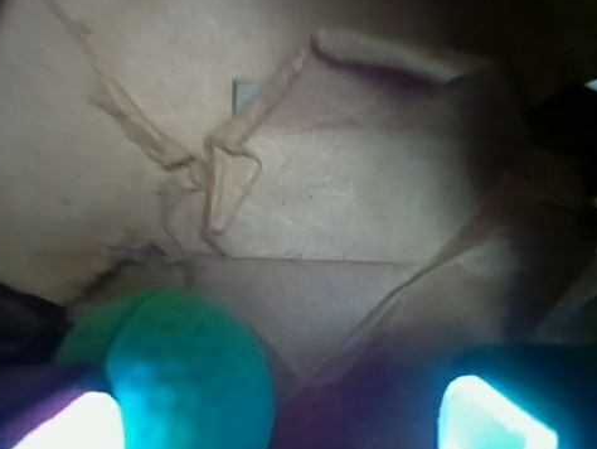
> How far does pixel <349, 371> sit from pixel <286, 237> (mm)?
The distance of pixel <286, 237> from pixel <349, 371> is about 33 mm.
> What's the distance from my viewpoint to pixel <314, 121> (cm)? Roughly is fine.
The depth of pixel <314, 121> is 9 cm.
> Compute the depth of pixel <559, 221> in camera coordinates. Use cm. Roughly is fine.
From the viewpoint of this photo, pixel <559, 221> is 10 cm away.
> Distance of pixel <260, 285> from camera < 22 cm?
Yes.
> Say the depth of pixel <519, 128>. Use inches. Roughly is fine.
Pixel <519, 128> is at a depth of 4 in.
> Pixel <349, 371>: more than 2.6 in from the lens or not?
Yes.
